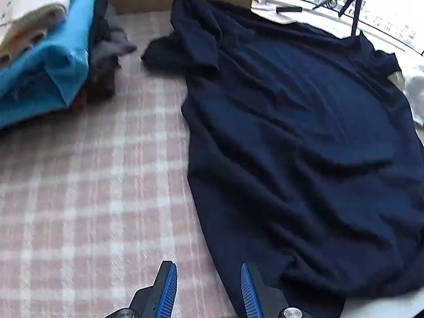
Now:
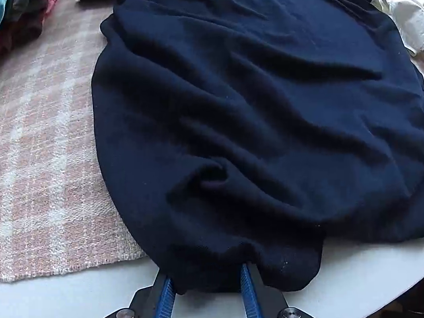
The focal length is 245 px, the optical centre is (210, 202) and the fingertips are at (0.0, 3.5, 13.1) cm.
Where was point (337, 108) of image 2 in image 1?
[360, 202]
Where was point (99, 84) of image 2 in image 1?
[198, 178]
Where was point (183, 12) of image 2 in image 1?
[253, 109]
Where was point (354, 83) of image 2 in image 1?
[373, 173]
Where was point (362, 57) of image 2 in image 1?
[380, 147]
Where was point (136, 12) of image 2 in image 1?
[218, 106]
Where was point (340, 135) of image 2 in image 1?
[362, 230]
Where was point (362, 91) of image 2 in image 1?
[379, 180]
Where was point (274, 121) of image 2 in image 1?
[320, 218]
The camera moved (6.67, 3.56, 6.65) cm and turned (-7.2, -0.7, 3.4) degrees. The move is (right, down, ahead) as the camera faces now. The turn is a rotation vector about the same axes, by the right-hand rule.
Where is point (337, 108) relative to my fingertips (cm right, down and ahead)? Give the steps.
Same point in image 1: (360, 202)
Lens distortion: too large to triangulate
Depth by eye ≈ 15.4 cm
Right of the camera ≈ 9.3 cm
Down from the camera ≈ -6.9 cm
From the fingertips = (right, down, depth) - fingertips = (9.3, -6.9, 15.4) - (0.0, 3.5, 13.1) = (9.3, -10.4, 2.3) cm
Would closing now pinch that exact spot? no
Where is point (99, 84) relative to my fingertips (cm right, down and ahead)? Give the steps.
Same point in image 1: (198, 178)
Lens distortion: too large to triangulate
Depth by eye ≈ 14.2 cm
Right of the camera ≈ -7.7 cm
Down from the camera ≈ -8.2 cm
From the fingertips = (right, down, depth) - fingertips = (-7.7, -8.2, 14.2) - (0.0, 3.5, 13.1) = (-7.7, -11.7, 1.1) cm
Would closing now pinch that exact spot? no
